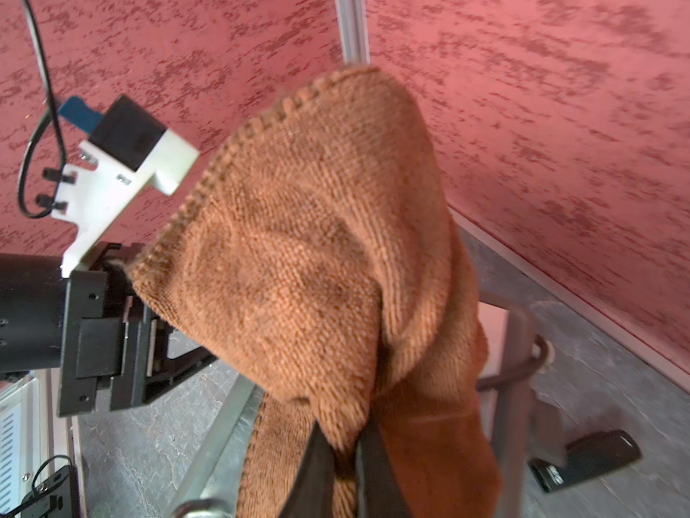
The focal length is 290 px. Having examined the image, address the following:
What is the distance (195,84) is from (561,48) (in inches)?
18.50

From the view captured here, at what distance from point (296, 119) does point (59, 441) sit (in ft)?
2.171

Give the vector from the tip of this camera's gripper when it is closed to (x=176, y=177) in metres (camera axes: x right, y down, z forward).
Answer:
(-0.096, -0.093, 0.069)

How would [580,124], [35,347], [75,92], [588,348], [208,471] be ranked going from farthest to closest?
[588,348] → [75,92] → [580,124] → [208,471] → [35,347]

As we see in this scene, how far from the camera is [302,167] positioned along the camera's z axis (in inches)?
2.77

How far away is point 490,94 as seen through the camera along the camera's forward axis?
0.389m

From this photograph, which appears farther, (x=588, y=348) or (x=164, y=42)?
(x=588, y=348)

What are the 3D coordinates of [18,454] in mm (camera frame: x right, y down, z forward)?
(-522, 291, 455)

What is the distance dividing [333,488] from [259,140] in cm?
8.3

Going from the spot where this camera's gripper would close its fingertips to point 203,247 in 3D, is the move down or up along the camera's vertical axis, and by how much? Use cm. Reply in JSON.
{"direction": "up", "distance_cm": 5.2}

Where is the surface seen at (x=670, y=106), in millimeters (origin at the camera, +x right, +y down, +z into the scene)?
(286, -125, 259)

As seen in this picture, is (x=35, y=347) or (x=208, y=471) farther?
(x=208, y=471)

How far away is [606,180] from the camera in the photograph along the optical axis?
33.5 centimetres

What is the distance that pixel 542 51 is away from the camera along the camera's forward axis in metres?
0.313

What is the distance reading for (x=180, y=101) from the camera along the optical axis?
0.430m

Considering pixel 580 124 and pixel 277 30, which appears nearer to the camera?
pixel 580 124

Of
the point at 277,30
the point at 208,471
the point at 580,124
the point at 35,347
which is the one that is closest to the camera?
the point at 35,347

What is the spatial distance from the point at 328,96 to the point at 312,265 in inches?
1.51

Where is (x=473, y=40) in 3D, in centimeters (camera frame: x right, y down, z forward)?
(16.3, -25.9, 36.7)

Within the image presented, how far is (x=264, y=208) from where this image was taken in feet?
0.241

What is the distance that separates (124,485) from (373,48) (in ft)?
2.503

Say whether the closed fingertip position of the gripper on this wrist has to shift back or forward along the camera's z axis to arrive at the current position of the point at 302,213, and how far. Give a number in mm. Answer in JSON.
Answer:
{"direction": "back", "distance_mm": 24}

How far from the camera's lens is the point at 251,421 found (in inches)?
6.74

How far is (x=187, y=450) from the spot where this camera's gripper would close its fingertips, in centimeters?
45.2

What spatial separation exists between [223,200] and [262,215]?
1.2 cm

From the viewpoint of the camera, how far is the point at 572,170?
35.9cm

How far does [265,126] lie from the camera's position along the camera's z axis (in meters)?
0.071
